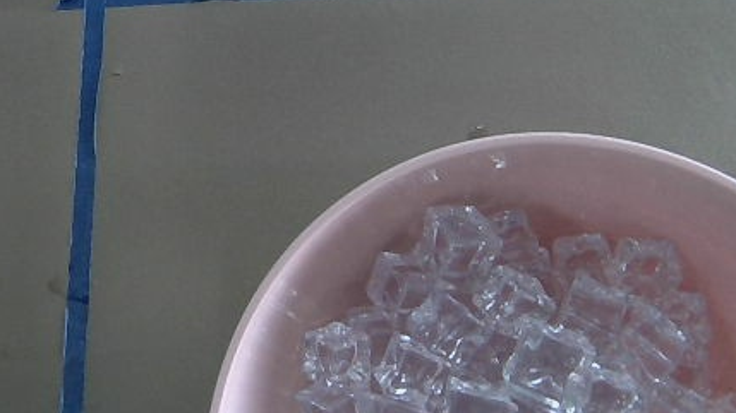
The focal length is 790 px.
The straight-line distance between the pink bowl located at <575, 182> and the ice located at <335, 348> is 10 centimeters.
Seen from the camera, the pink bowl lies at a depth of 26 centimeters.
